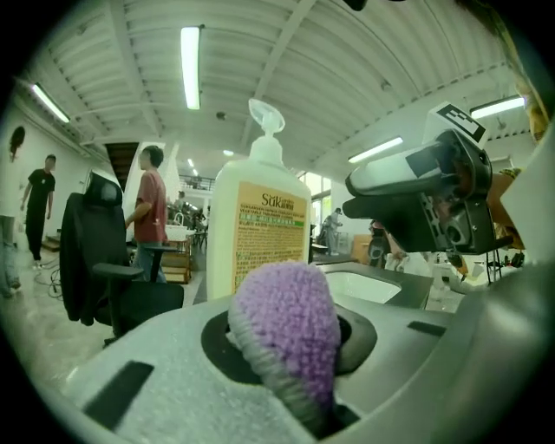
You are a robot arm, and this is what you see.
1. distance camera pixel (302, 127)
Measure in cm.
223.9 centimetres
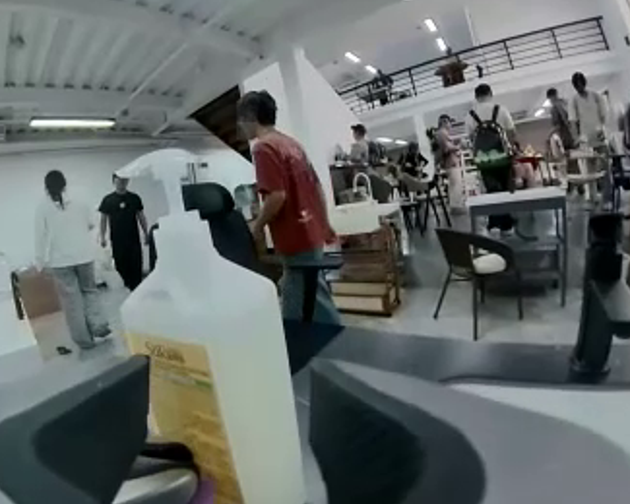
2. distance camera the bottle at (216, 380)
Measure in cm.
14.1 centimetres
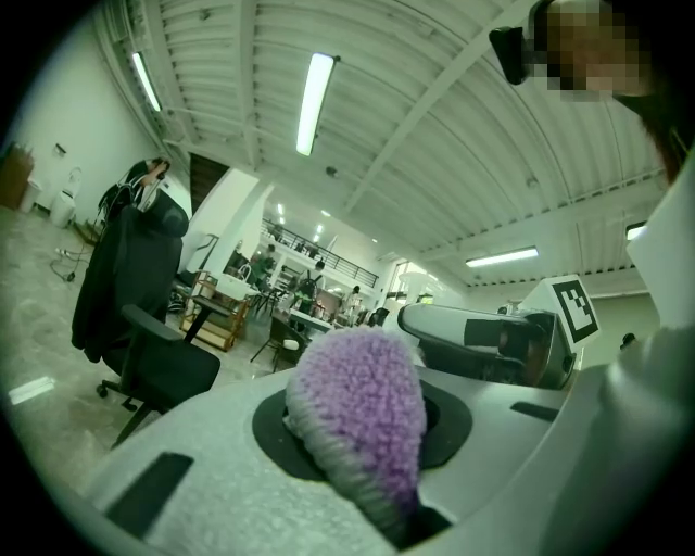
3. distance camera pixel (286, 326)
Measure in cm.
176.2 centimetres
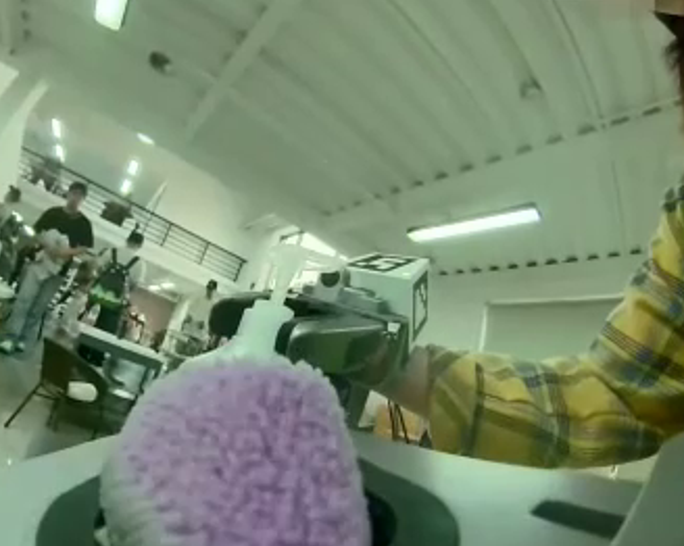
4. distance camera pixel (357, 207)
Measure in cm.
366.0 centimetres
